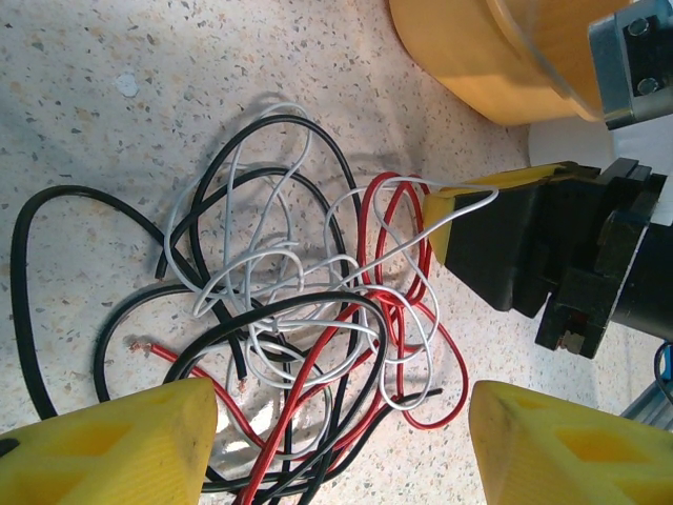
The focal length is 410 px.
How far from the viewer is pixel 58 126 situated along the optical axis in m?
0.13

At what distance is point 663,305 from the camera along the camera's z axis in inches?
5.83

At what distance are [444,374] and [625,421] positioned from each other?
18.9 cm

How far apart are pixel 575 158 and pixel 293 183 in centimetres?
21.1

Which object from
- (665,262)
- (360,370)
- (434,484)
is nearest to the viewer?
(665,262)

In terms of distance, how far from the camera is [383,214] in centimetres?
21.9

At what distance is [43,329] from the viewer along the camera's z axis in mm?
127

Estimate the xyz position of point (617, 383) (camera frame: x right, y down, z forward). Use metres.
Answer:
(0.308, 0.144, 0.443)

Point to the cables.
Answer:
(300, 309)

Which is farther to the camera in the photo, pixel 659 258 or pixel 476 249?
pixel 476 249

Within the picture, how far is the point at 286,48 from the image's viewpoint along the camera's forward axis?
0.596ft

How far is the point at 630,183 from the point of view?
0.527ft

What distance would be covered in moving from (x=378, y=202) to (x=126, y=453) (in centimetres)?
17.5

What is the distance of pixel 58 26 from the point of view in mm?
129

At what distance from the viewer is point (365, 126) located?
21.1cm

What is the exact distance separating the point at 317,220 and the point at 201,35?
3.50 inches

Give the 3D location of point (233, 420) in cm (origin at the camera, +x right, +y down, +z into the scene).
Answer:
(-4.2, 6.9, 16.6)

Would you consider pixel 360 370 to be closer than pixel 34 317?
No
